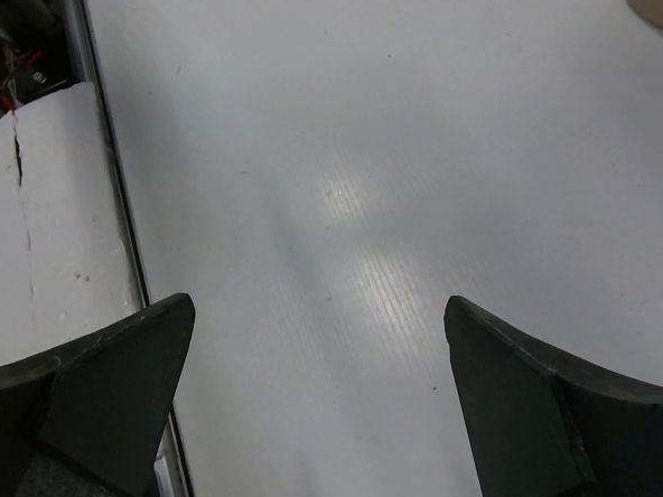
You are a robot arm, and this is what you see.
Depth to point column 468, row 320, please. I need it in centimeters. 12.3
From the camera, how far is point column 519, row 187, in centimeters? 34.2
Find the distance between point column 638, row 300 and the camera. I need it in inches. 11.6
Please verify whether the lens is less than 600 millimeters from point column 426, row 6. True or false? True
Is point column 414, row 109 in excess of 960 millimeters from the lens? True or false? False
